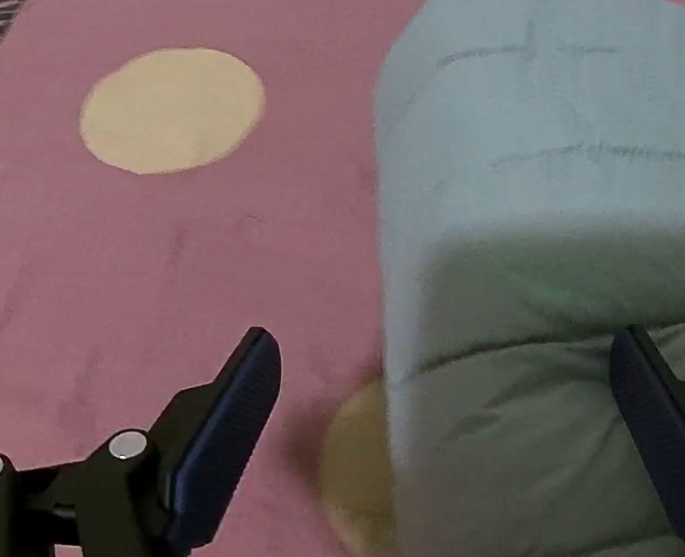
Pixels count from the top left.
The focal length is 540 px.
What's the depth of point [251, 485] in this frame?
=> 178 millimetres
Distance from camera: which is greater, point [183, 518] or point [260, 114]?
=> Point [260, 114]
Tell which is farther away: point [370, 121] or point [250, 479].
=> Point [370, 121]
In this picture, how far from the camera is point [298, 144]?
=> 254 millimetres
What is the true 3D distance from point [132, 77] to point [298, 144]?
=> 117 millimetres
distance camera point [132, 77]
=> 281 millimetres
